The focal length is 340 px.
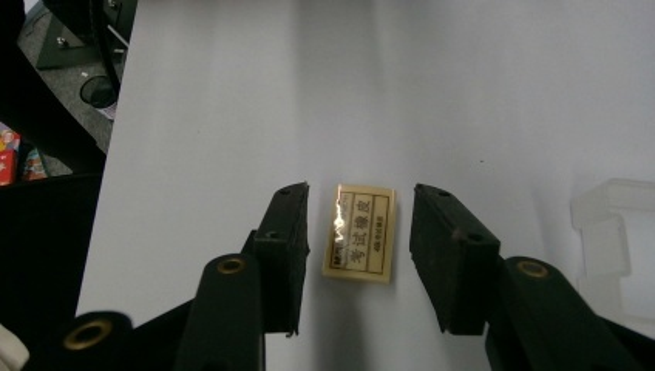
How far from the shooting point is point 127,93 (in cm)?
16.4

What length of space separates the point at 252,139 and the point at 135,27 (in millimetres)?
101

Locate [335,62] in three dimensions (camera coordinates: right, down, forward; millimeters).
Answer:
(4, -58, 159)

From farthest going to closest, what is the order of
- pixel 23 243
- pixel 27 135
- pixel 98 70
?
pixel 98 70 → pixel 27 135 → pixel 23 243

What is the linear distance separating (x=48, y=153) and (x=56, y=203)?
0.10 meters

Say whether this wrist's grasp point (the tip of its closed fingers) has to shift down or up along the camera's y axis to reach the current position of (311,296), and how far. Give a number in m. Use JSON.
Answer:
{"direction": "down", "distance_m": 0.034}

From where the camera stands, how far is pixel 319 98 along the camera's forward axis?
0.15m

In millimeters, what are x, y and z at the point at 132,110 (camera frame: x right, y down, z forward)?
(-93, -36, 160)

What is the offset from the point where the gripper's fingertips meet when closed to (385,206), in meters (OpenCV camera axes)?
(0.012, 0.001, 0.007)

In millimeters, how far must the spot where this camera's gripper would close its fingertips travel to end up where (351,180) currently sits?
26

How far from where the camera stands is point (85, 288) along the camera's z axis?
13.1 cm

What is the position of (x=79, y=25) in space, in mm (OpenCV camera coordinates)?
(-760, -491, 1024)

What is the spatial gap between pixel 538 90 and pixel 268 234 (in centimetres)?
13.7

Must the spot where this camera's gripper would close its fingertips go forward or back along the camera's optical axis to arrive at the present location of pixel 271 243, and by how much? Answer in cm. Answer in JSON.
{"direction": "back", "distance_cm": 4.1}

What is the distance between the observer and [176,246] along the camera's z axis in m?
0.13

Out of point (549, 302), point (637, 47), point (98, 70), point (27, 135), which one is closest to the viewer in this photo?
point (549, 302)

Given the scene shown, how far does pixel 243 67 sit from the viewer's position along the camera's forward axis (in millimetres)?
163

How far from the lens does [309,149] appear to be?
0.472 ft

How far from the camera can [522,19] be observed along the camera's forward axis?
15.9cm

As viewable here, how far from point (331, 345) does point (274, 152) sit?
0.08 metres

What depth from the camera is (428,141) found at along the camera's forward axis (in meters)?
0.14

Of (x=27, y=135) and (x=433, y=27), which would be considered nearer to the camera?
(x=433, y=27)

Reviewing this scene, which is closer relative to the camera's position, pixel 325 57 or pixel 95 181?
pixel 325 57

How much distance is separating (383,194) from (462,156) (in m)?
0.04

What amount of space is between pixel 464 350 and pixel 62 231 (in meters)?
0.34

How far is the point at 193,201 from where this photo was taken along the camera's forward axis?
0.14 metres
